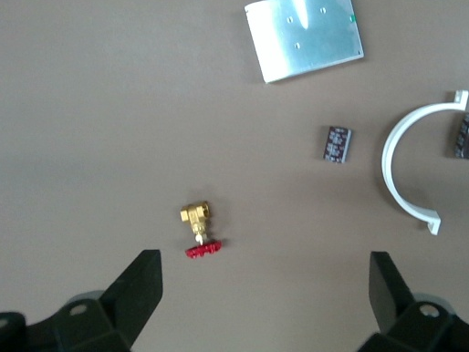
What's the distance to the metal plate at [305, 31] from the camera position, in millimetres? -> ~443 millimetres
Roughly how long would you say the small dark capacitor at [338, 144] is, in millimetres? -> ~48 millimetres
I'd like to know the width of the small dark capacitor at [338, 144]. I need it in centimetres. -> ~2.9 centimetres
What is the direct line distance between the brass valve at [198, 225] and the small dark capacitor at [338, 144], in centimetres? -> ~22.9 centimetres
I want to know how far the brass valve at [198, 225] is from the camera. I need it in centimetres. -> ~50.4 centimetres
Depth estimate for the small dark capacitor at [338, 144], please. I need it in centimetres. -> ~47.2 centimetres
